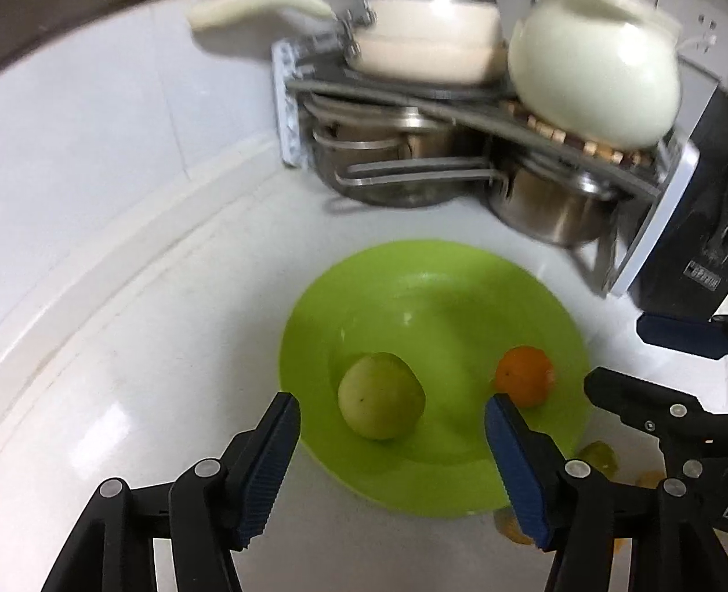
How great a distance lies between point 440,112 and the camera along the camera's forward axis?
265mm

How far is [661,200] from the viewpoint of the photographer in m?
0.19

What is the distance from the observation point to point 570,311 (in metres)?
0.28

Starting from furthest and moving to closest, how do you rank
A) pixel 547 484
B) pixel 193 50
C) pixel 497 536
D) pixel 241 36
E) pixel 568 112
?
pixel 241 36 > pixel 193 50 > pixel 568 112 > pixel 497 536 > pixel 547 484

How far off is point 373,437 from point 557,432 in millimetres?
119

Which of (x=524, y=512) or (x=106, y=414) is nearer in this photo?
(x=524, y=512)

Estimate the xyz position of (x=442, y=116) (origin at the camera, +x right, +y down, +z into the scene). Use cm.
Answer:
(6.3, -15.1, 26.7)

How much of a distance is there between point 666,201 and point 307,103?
0.33m

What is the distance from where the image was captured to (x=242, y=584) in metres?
0.15

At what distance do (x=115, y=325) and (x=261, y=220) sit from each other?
185mm

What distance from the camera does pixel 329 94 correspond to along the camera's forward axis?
312 millimetres

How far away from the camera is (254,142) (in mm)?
384

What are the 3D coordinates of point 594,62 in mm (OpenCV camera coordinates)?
(152, -163, 166)

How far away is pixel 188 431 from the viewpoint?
213 millimetres

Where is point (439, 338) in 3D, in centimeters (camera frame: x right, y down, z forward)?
(5.6, 3.1, 25.9)

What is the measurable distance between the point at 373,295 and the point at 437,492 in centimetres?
15.7

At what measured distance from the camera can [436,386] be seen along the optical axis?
233mm

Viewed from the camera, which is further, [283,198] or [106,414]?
[283,198]

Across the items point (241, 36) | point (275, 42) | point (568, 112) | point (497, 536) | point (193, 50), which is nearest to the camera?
point (497, 536)

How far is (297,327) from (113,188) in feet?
0.75

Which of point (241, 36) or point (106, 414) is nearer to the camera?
point (106, 414)

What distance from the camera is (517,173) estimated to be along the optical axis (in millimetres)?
309

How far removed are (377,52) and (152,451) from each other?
0.37m
